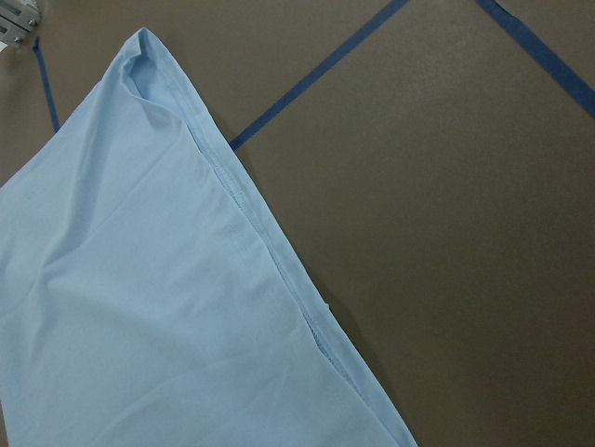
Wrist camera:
Query: Please report the distance between the lens and the point at (223, 434). Answer in a sentence.
Result: It's roughly 30.3 centimetres from the lens.
Query: Depth of the point at (442, 135) from the viewer? Tell me briefly.
Result: Close to 27.3 centimetres.
Query: Where along the depth axis is the point at (242, 20), counting from the camera? Tell me briefly.
Result: About 38.6 centimetres.
Query: dist the point at (46, 268) to the point at (242, 20)? Tell me briefly.
Result: approx 31.7 centimetres
Query: What is the distance between the camera and the point at (46, 268)? Tell me briefly.
Result: Roughly 44.4 centimetres.
